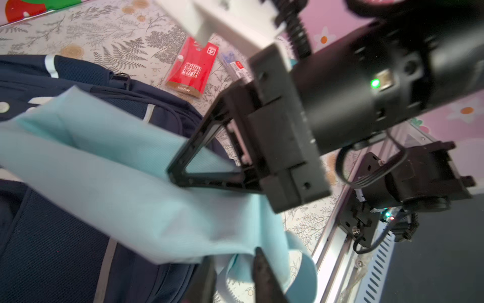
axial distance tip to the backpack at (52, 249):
0.079 m
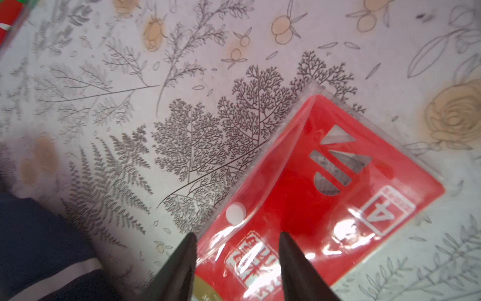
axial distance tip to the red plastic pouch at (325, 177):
0.015 m
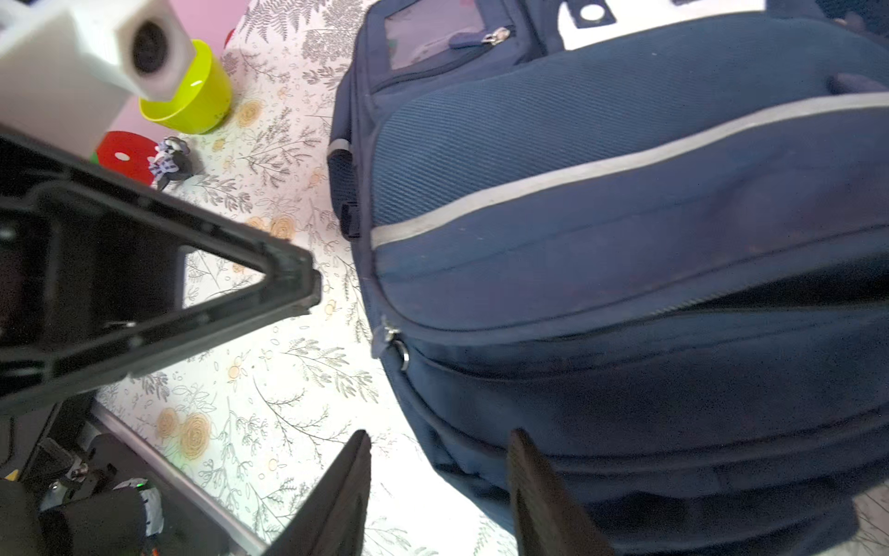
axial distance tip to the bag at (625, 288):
0.034 m
